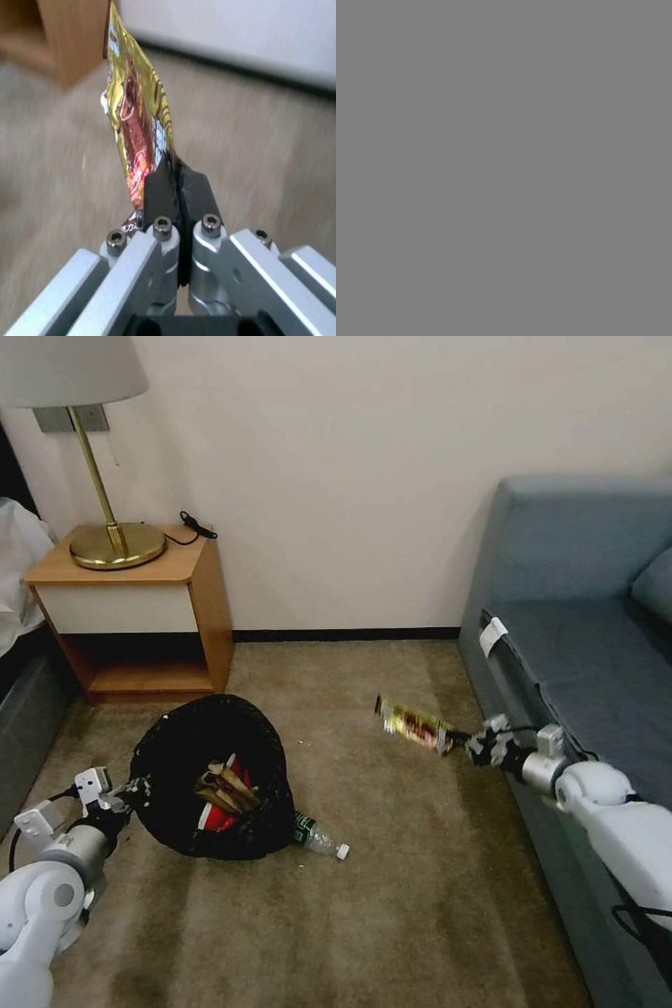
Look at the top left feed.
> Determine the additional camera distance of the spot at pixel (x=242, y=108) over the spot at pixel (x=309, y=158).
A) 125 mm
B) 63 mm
A)
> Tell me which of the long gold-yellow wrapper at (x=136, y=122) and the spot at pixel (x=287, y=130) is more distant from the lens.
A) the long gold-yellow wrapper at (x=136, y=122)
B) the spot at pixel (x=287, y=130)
B)
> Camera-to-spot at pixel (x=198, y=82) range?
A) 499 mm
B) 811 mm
B)
